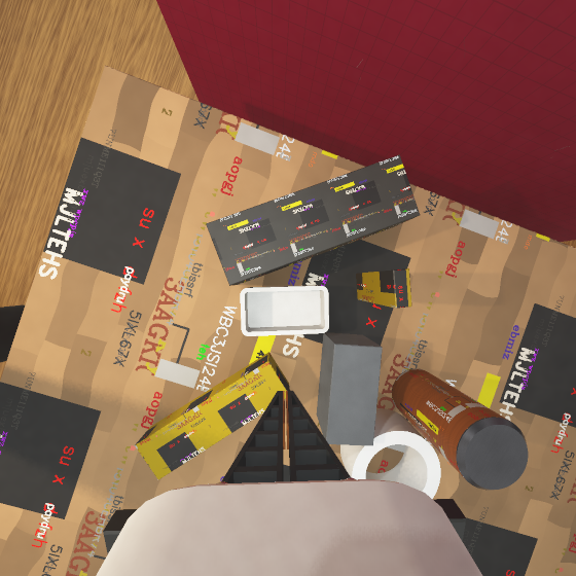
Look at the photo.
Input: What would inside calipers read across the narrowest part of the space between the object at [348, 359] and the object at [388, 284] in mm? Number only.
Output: 47
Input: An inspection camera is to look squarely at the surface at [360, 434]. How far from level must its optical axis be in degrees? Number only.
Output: 90
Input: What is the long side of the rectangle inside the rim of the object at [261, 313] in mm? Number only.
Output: 95
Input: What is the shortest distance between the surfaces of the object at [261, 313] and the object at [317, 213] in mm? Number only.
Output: 8
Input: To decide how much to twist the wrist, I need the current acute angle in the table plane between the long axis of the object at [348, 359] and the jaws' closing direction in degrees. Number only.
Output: 84
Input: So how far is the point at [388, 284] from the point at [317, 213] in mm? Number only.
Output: 104
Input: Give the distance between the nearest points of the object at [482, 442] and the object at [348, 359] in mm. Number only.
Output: 46
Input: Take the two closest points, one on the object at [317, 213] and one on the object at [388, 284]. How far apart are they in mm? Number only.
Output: 41
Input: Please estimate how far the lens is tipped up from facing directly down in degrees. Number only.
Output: 4
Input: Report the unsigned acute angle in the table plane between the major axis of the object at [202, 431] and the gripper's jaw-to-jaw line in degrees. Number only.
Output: 31
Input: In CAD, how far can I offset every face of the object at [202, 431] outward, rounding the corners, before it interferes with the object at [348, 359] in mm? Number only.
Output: 41
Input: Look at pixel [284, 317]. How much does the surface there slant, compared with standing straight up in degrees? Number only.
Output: 90
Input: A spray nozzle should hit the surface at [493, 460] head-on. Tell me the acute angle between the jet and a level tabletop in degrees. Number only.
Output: 90
